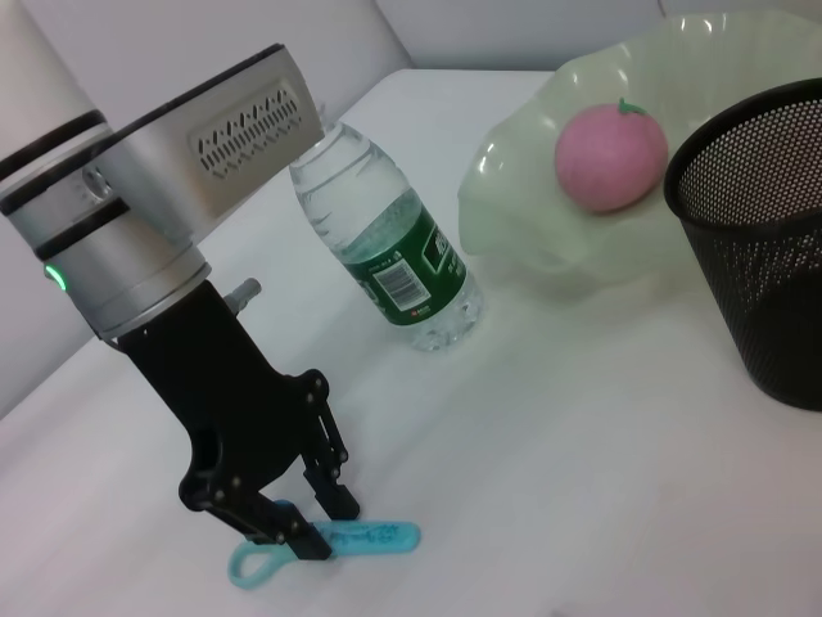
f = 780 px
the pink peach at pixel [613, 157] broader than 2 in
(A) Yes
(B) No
A
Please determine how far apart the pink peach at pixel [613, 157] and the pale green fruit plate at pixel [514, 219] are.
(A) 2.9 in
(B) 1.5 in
A
